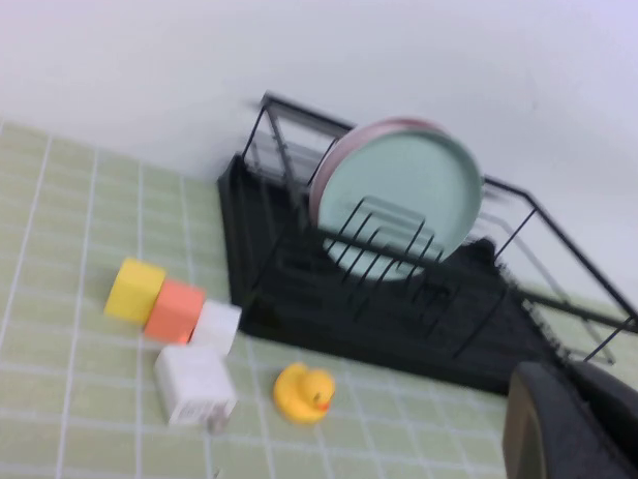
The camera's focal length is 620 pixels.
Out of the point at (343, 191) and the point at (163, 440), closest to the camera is the point at (163, 440).
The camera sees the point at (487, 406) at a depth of 64.4 centimetres.
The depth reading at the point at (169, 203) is 69.9 centimetres.
